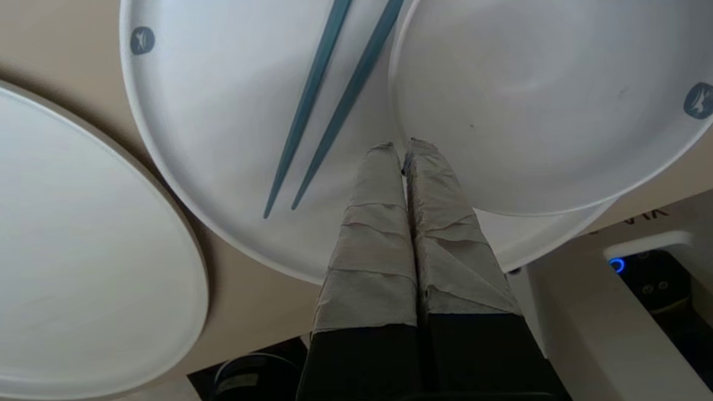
Query: Give me the range from the camera to pixel (200, 208).
Result: 0.251 meters.
Query: please estimate depth for pixel (36, 300)
Result: 0.300 meters.
Query: Seen from the camera, which is farther off, pixel (315, 262) or pixel (211, 95)?
Result: Pixel (315, 262).
